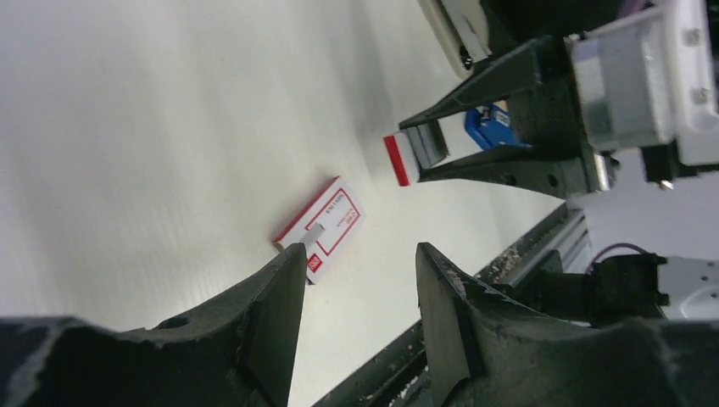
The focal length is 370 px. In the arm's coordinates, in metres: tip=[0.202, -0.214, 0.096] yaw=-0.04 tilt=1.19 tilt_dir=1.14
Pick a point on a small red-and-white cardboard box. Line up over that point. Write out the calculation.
Small red-and-white cardboard box: pixel (323, 226)
Spot straight below the gripper: (252, 254)
Error right in the picture ≈ 0.045 m
Error up in the picture ≈ 0.018 m
Picture right, in the arm's axes = (cos(yaw), sin(yaw)) = (cos(-0.04), sin(-0.04)) = (0.999, -0.040)
Picture up, in the arm's axes = (-sin(yaw), cos(yaw)) = (0.040, 0.999)
Move = error right × picture right + error up × picture up = 0.045 × (0.999, -0.040) + 0.018 × (0.040, 0.999) = (0.046, 0.016) m
Goal = tip + move = (0.202, -0.214) + (0.046, 0.016) = (0.248, -0.198) m
Length of the move = √(0.046² + 0.016²) = 0.049 m
Lined up already (within 0.02 m)? 0.049 ≥ 0.02, so no
